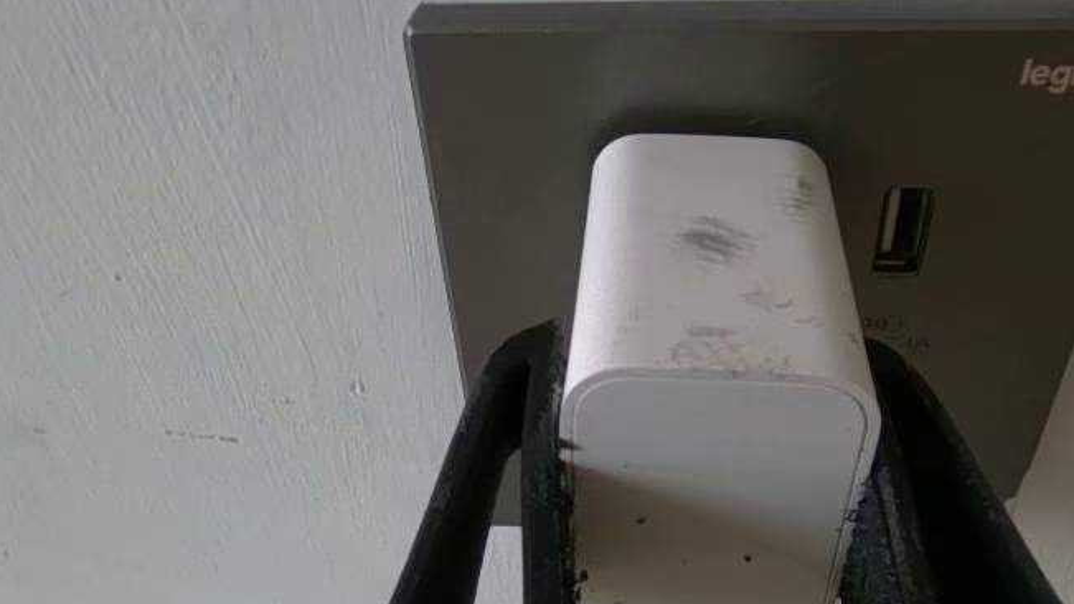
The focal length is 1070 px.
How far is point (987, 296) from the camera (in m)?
0.145
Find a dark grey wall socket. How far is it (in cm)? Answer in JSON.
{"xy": [970, 103], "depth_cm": 12.5}
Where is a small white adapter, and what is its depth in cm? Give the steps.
Location: (721, 405)
Opposite edges: (561, 426), (874, 442)
Apparent span = √((874 − 561)² + (442 − 426)²) = 313 px
Physical span ≈ 3.0 cm
Distance = focal length × physical span ÷ apparent span = 1070 × 3.0 ÷ 313 = 10.3 cm
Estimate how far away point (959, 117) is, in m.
0.127
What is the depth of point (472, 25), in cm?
12.5
